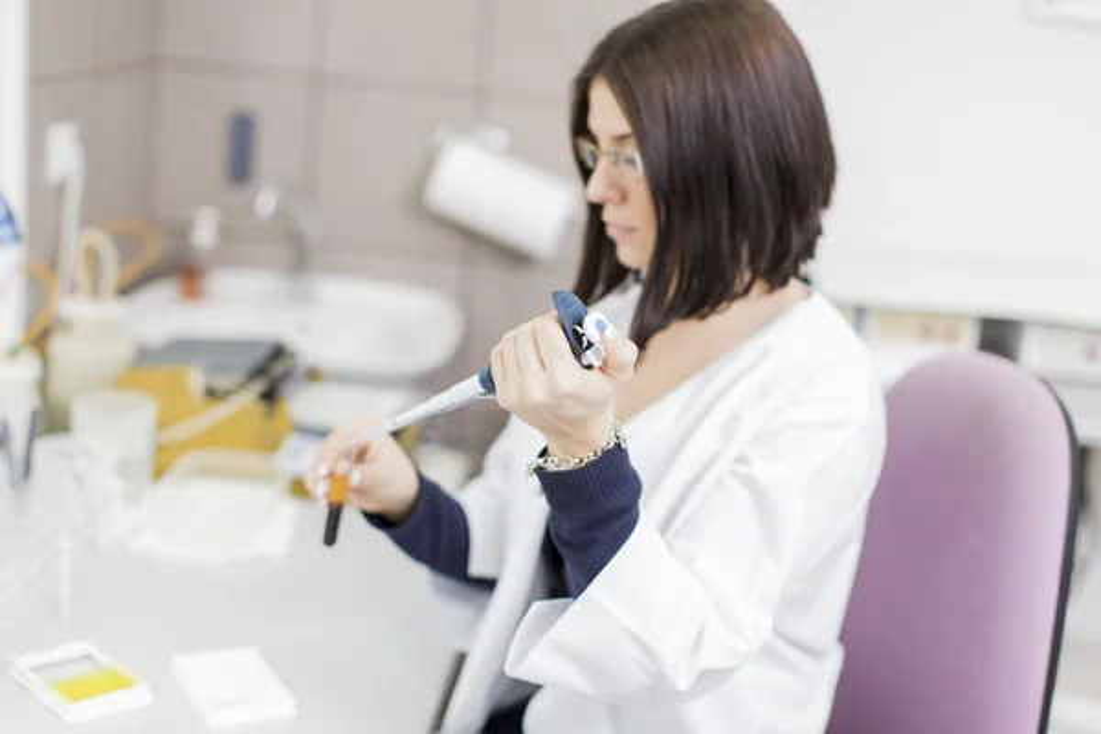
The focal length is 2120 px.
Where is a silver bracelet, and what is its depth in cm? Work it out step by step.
Location: (582, 457)
Opposite edges: (527, 474), (626, 439)
Apparent span = √((626 − 527)² + (474 − 439)²) = 105 px
Actual span ≈ 7.5 cm
Distance = focal length × actual span ÷ apparent span = 2120 × 7.5 ÷ 105 = 151.4 cm
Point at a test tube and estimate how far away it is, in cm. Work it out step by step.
Location: (336, 500)
Opposite edges: (329, 544), (342, 459)
Apparent span = √((342 − 329)² + (544 − 459)²) = 86 px
Actual span ≈ 7.1 cm
Distance = focal length × actual span ÷ apparent span = 2120 × 7.1 ÷ 86 = 175.0 cm
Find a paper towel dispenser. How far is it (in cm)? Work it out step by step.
Location: (500, 193)
Opposite edges: (435, 155), (566, 232)
Apparent span = √((566 − 435)² + (232 − 155)²) = 152 px
Actual span ≈ 20.1 cm
Distance = focal length × actual span ÷ apparent span = 2120 × 20.1 ÷ 152 = 280.3 cm
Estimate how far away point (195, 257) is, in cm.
292.5
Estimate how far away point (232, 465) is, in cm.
202.7
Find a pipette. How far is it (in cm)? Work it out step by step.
Location: (465, 393)
Opposite edges: (329, 489), (597, 312)
Apparent span = √((597 − 329)² + (489 − 312)²) = 321 px
Actual span ≈ 22.6 cm
Distance = focal length × actual span ÷ apparent span = 2120 × 22.6 ÷ 321 = 149.3 cm
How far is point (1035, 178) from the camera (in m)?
2.491
